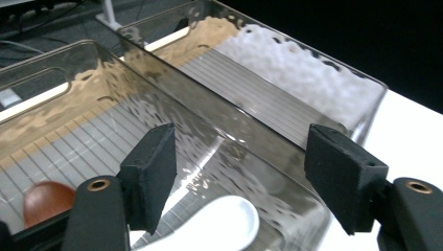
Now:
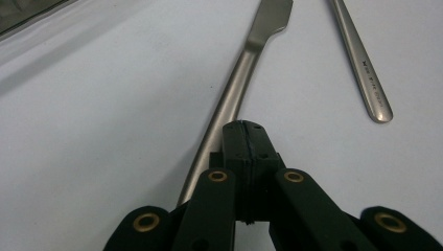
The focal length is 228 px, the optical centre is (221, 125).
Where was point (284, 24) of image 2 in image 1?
out of view
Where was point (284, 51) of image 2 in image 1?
out of view
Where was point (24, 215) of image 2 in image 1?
out of view
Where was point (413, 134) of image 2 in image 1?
out of view
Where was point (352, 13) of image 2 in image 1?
out of view
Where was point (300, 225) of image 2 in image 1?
on the gripper
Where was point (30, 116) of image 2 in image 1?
out of view
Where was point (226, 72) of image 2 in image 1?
out of view
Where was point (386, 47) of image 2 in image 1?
out of view
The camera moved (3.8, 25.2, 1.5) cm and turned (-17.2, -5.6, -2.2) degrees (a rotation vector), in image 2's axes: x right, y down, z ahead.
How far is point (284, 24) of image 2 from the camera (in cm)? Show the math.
Match in image 1: out of view, so can't triangulate
Depth ~ 14.2 cm
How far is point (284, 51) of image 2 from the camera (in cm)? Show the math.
Match in image 1: out of view, so can't triangulate
Depth ~ 13.9 cm
